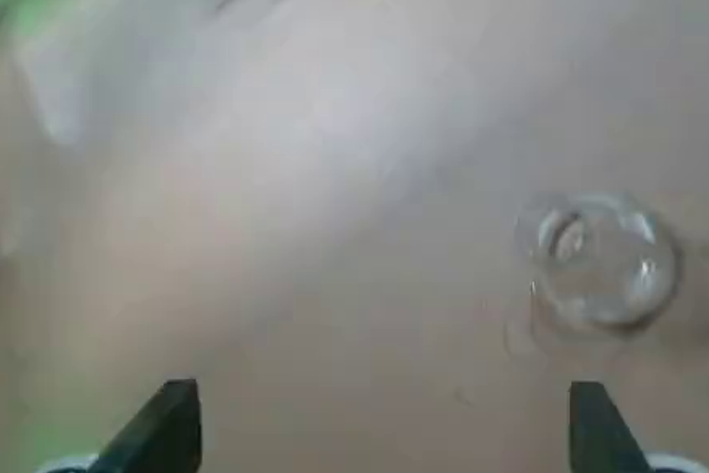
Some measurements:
State whether the conical flask appears left or right of the gripper.
Right
How far must I push the gripper forward so the fingertips line up with the conical flask? I need it in m.
0.276 m
